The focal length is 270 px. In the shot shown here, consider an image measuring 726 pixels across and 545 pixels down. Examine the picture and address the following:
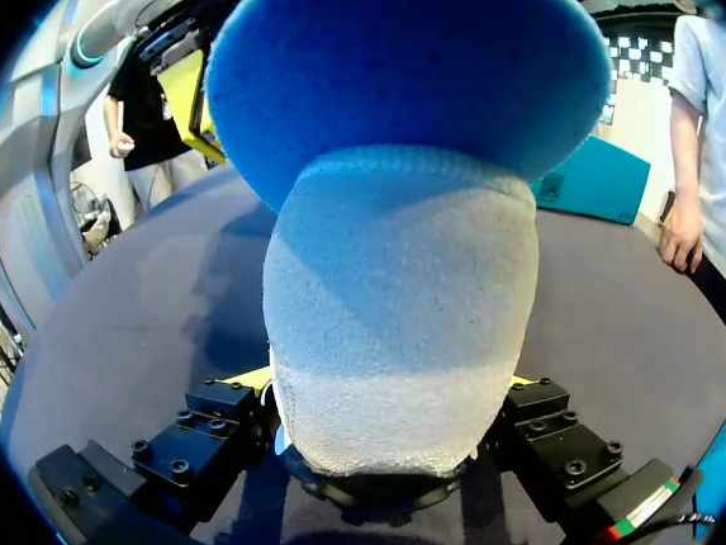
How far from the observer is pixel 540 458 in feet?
0.14

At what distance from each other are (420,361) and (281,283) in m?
0.03

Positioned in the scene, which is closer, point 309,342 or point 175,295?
point 309,342

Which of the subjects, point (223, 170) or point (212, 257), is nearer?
point (212, 257)

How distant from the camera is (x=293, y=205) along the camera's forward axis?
5.6cm

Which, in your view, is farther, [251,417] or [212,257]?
[212,257]

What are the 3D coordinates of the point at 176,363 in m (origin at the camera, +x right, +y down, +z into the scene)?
(-0.123, 0.059, 0.137)

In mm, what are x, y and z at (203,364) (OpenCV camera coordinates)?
(-101, 57, 139)

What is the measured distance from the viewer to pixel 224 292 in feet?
0.64

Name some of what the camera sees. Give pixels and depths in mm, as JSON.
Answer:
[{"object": "insole", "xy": [401, 312], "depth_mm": 50}]

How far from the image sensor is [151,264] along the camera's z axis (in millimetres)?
227

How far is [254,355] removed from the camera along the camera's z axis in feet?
0.48

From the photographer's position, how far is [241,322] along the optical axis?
16.9 centimetres

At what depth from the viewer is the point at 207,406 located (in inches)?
2.50

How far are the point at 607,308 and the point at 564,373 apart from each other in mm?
106

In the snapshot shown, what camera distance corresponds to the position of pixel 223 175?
0.48m

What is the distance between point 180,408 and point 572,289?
0.31 m

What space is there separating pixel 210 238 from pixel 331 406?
0.27 m
